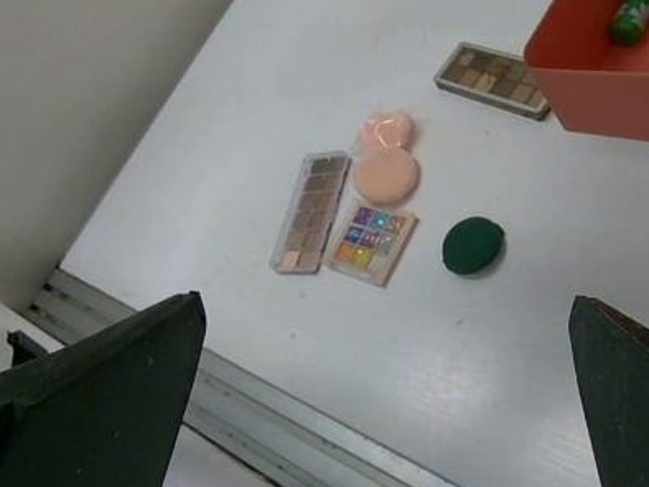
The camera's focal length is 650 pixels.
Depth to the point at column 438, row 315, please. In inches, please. 20.2 inches
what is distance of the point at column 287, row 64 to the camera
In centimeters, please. 78.8 centimeters
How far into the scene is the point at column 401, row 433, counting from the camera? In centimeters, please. 48.7 centimeters
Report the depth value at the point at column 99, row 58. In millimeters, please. 887 millimeters
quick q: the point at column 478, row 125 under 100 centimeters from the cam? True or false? True
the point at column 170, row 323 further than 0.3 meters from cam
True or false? False
